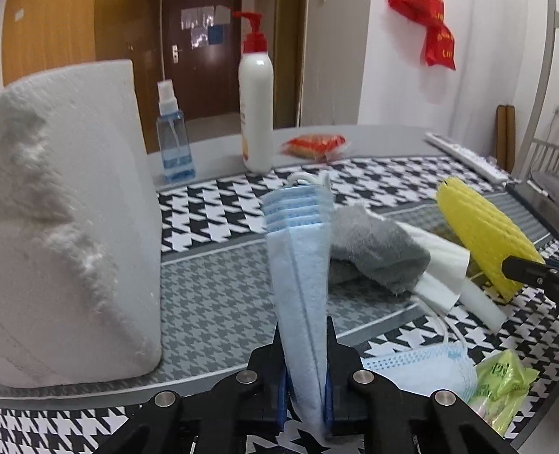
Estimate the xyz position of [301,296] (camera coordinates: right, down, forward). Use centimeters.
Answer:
(0.6, 2.0, 7.7)

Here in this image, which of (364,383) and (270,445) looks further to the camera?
(270,445)

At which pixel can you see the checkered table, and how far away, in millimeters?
(232, 214), 261 millimeters

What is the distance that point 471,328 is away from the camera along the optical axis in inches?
5.78

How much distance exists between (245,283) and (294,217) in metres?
0.121

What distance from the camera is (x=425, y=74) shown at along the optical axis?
1.194 metres

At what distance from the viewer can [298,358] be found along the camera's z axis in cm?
7.5

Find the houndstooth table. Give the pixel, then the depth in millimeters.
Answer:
(223, 301), 179 millimeters

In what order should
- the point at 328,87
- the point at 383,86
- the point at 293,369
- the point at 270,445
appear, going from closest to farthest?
the point at 293,369, the point at 270,445, the point at 383,86, the point at 328,87

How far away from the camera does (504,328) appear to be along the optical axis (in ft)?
0.465

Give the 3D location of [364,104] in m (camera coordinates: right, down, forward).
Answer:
(0.429, -0.659, 1.255)

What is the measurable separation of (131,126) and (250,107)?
14.8 centimetres

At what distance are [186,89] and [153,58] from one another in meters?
0.782

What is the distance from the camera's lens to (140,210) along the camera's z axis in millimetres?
166

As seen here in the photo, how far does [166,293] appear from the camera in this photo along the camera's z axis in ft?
0.601

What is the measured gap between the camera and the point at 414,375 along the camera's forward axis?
0.325 ft

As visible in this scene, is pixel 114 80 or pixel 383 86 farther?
pixel 383 86

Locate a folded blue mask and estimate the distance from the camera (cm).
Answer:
[299, 275], 7.8 cm

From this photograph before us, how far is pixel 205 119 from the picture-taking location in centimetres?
335.5

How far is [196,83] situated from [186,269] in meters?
3.687
